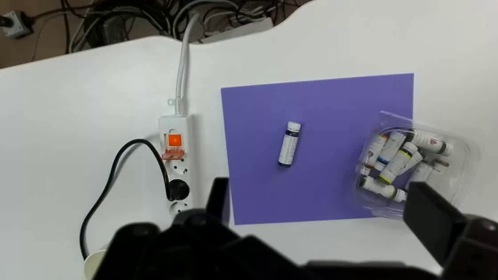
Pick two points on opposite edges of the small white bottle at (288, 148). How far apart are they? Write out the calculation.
Actual size: about 7.9 cm
Opposite edges: (284, 166), (294, 122)
Size in pixels = sqrt((294 - 284)^2 + (166 - 122)^2) = 45 px
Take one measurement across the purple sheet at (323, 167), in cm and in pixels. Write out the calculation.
Actual size: about 26.0 cm
Opposite edges: (317, 80), (328, 220)
Size in pixels = sqrt((328 - 317)^2 + (220 - 80)^2) = 140 px
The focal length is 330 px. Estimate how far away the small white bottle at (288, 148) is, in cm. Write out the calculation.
Distance from the camera = focal length * actual size / size in pixels = 330 * 7.9 / 45 = 57.9 cm
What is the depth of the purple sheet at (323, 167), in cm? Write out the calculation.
Distance from the camera = focal length * actual size / size in pixels = 330 * 26.0 / 140 = 61.3 cm
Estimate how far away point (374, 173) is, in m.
0.575
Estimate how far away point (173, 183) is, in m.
0.563
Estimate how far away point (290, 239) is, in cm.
63.3
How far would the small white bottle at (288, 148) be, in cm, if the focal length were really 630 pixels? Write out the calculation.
Distance from the camera = focal length * actual size / size in pixels = 630 * 7.9 / 45 = 110.6 cm
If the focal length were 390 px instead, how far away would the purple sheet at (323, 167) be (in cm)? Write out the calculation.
Distance from the camera = focal length * actual size / size in pixels = 390 * 26.0 / 140 = 72.4 cm
